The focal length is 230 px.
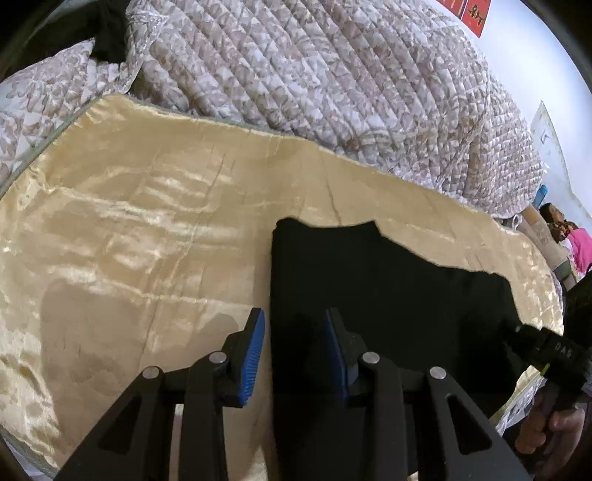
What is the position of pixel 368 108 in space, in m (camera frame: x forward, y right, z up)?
(0.361, 0.149, 0.285)

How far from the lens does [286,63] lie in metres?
0.30

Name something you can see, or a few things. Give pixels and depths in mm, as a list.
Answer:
- gold satin sheet (147, 229): 162 mm
- black fabric pants (370, 289): 172 mm

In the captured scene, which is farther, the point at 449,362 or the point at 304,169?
the point at 304,169

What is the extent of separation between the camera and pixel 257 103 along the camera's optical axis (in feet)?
1.11

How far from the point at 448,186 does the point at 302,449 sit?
2.236 feet

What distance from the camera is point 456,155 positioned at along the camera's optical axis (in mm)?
432

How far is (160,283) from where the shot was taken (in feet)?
0.46

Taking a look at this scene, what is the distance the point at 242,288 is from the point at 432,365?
0.544 ft

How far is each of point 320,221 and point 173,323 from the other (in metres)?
0.17

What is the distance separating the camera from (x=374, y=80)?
0.33 meters

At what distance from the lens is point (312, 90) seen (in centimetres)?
33.8

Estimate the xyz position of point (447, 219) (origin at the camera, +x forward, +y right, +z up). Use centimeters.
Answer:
(36.9, 30.7, 6.8)

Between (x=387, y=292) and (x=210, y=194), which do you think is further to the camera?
(x=210, y=194)

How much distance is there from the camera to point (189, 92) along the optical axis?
29.8 cm

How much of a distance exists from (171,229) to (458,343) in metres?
0.28

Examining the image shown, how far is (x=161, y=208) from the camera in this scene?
0.593 feet

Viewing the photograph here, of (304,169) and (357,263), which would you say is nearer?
(357,263)
